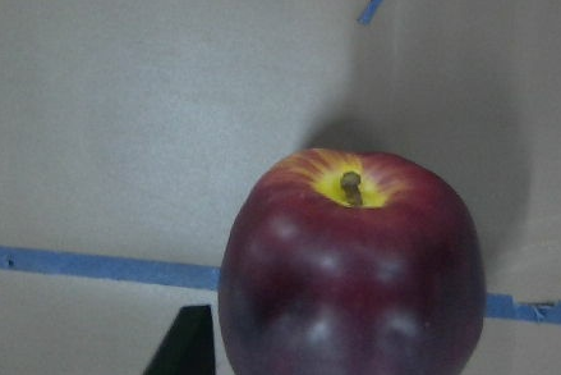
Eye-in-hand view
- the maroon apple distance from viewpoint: 15 cm.
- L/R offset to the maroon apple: Left by 1 cm.
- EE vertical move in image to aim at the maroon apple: Up.
